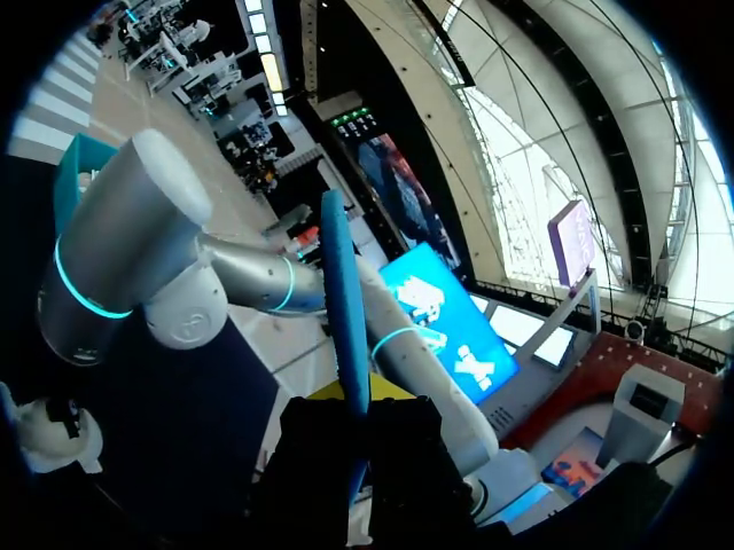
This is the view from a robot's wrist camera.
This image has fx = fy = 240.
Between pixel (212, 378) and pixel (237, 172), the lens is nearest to pixel (212, 378).
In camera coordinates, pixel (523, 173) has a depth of 4.46 metres.
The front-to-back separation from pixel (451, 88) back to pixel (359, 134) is 1.77 metres.
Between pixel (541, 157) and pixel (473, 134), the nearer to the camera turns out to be pixel (541, 157).
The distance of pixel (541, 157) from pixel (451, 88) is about 3.20 metres.
